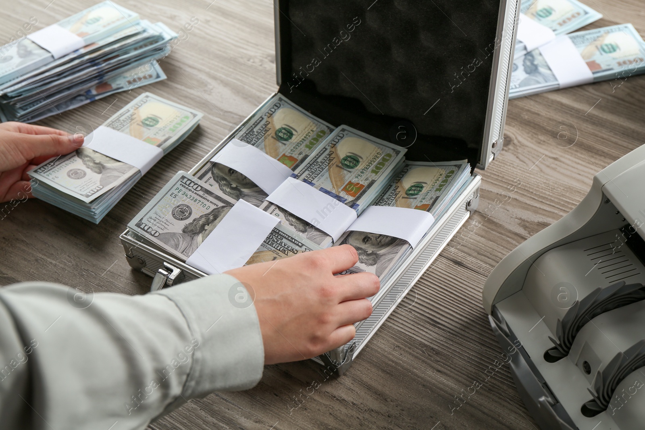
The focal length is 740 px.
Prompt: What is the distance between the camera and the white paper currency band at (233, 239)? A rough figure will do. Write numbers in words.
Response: five hundred fifty millimetres

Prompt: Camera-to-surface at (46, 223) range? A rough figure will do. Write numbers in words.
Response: six hundred two millimetres

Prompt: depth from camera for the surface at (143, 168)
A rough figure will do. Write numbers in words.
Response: six hundred twenty-three millimetres

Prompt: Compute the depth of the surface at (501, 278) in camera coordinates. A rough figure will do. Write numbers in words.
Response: four hundred ninety-eight millimetres

